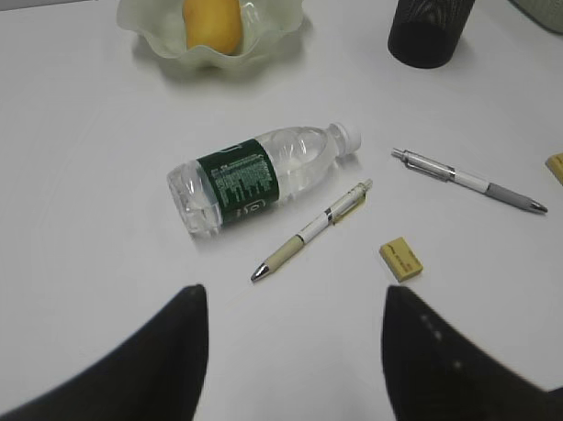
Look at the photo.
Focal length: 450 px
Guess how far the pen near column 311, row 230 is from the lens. It's roughly 39.0 centimeters from the lens.
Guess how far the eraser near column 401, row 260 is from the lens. It's roughly 37.3 centimeters from the lens.
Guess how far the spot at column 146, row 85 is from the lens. It's roughly 49.7 centimeters from the lens.
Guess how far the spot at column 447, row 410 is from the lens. It's roughly 7.7 centimeters from the lens.
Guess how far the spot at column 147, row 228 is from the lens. It's roughly 39.7 centimeters from the lens.
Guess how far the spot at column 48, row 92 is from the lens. It's roughly 48.8 centimeters from the lens.
